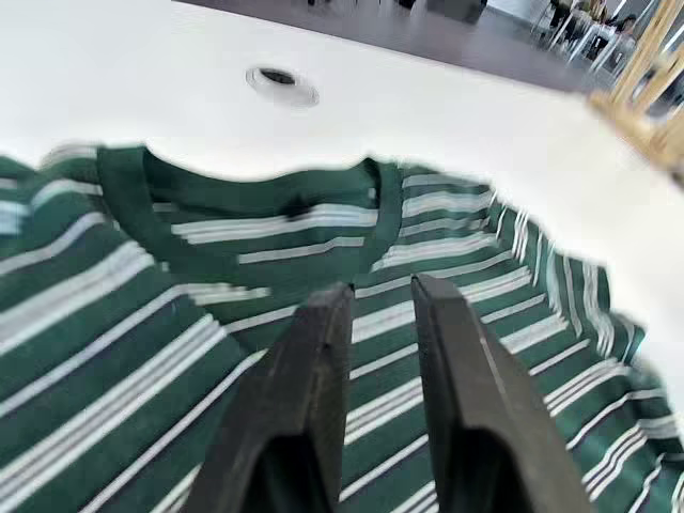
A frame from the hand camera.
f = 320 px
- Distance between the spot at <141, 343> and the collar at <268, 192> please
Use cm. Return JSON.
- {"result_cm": 11.5}
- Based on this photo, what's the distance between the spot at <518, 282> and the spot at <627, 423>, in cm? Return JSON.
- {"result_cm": 11.2}
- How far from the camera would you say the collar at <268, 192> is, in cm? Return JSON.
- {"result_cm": 21.0}
